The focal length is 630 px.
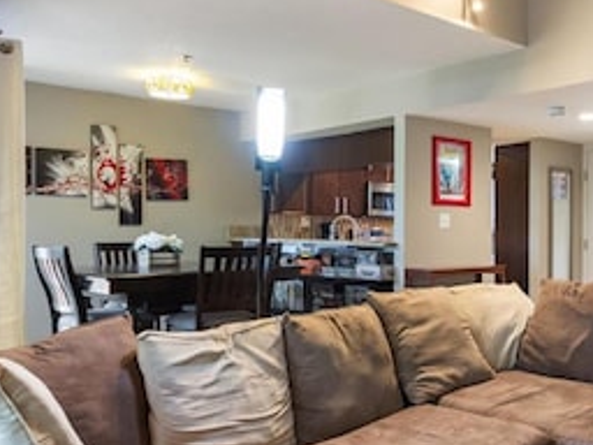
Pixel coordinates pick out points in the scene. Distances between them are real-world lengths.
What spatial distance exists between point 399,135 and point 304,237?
2.55 meters

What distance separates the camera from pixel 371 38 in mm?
4153

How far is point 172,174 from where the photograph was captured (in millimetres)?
7182

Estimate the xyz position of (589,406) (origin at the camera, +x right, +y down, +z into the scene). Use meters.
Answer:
(1.18, 0.74, 2.35)

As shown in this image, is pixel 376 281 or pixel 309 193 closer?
pixel 376 281

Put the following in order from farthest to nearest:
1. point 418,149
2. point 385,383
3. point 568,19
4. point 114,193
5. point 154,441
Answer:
point 114,193
point 418,149
point 568,19
point 385,383
point 154,441

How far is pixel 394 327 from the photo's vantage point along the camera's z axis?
2.70 metres

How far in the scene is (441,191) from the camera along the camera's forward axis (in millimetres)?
5484

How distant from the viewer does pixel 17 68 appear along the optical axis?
4.05 metres

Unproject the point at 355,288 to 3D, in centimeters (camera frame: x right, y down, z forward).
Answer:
(58, 60, 577)

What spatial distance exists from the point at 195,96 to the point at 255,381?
4940 mm

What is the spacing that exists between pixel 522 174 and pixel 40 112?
484 cm

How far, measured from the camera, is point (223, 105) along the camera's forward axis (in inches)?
285

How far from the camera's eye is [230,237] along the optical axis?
754 cm

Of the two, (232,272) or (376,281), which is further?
(376,281)

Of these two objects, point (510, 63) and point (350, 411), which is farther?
point (510, 63)

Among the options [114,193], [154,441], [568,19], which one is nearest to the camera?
[154,441]

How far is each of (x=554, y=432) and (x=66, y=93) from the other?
5727 mm

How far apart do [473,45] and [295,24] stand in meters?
1.24

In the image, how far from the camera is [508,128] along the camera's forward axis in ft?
18.9

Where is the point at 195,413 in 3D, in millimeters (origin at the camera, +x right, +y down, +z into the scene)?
(-281, 584, 2059)

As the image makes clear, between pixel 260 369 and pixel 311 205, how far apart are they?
5.18 m

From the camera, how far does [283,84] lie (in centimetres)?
580
